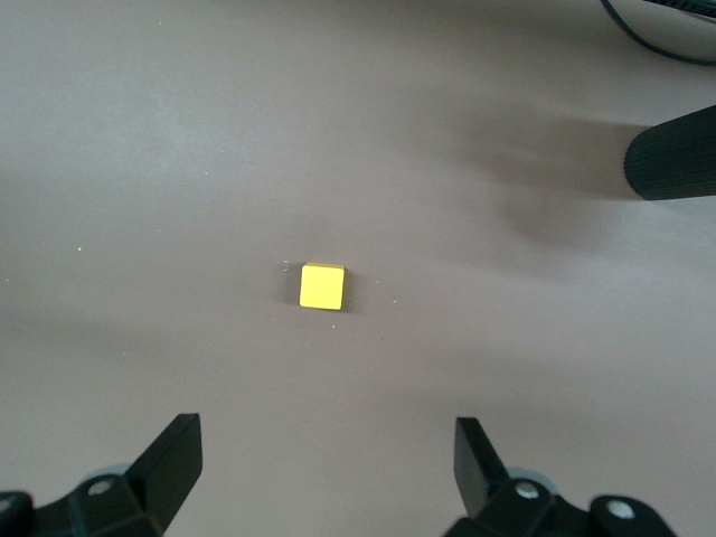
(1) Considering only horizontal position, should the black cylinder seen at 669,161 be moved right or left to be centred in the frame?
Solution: Left
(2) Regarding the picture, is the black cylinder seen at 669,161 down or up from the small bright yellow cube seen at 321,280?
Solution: Up
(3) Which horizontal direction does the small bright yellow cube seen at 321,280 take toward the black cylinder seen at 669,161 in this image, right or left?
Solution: Right
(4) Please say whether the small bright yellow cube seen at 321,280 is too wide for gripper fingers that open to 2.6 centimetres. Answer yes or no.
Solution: Yes
